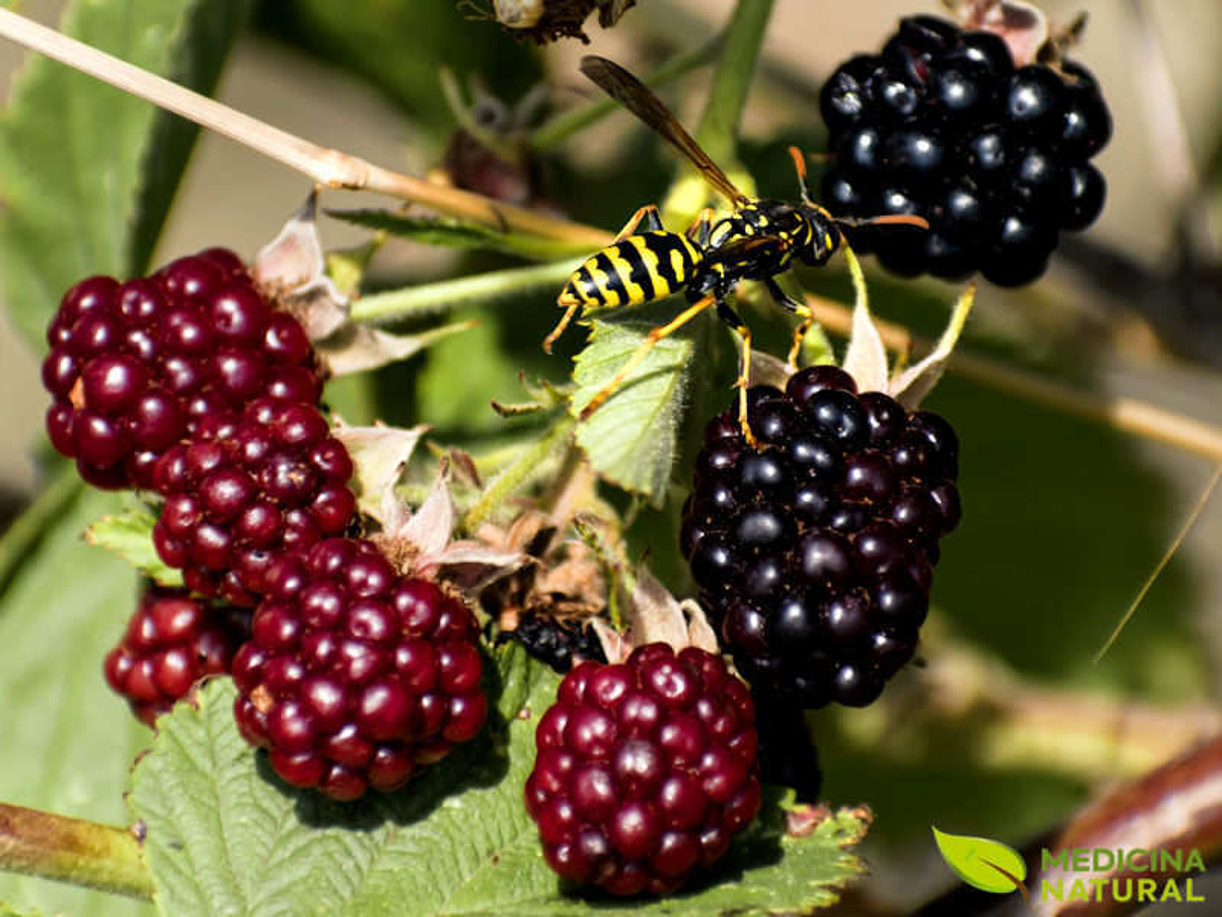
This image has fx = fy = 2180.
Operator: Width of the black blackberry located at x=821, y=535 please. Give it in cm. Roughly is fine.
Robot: 2
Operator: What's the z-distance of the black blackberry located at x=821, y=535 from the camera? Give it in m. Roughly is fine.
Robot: 0.12
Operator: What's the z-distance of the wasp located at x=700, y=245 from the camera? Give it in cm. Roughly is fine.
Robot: 14
